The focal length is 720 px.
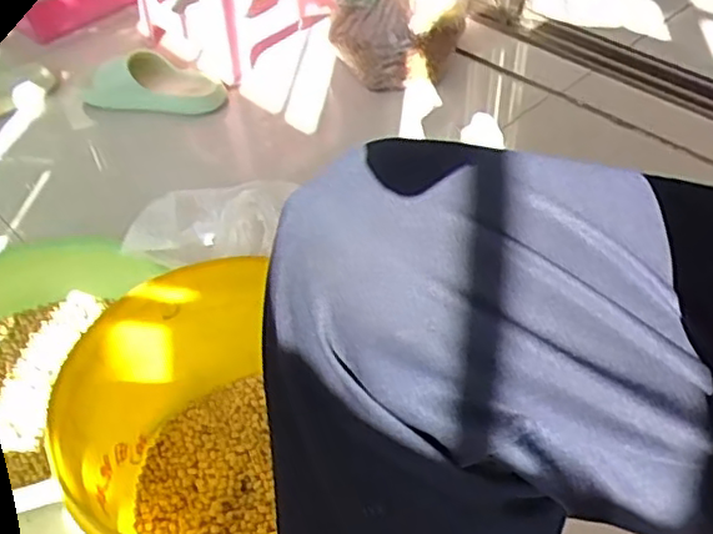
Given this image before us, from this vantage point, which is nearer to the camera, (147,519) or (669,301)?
(669,301)

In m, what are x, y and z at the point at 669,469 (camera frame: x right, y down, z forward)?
(0.126, 0.082, 0.292)

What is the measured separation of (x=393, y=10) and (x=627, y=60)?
412 mm

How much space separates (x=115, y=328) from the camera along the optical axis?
590 millimetres

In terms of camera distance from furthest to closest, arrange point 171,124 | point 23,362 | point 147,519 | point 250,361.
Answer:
point 171,124
point 23,362
point 250,361
point 147,519

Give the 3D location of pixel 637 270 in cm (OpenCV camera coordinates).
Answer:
(10.7, 0.1, 27.6)

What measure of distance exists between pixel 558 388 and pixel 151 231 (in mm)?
618

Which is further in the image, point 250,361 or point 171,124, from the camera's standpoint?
point 171,124

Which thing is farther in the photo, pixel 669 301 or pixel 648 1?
pixel 648 1

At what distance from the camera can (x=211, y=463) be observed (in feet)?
2.147

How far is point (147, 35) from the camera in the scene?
132.8 cm

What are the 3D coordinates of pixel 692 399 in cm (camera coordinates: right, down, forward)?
(13.2, 5.2, 28.5)

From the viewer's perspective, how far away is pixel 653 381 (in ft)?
0.926

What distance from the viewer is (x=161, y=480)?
2.134ft

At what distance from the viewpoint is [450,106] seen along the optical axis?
4.011ft

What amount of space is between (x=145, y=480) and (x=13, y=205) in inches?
53.41

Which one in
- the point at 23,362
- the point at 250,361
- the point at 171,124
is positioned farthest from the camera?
the point at 171,124

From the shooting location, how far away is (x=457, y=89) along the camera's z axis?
48.82 inches

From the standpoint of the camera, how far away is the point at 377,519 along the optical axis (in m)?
0.352

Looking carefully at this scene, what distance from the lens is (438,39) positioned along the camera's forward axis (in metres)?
1.166

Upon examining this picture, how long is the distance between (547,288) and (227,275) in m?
0.395

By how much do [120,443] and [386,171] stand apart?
45.0 centimetres

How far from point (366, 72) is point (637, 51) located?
48.6cm
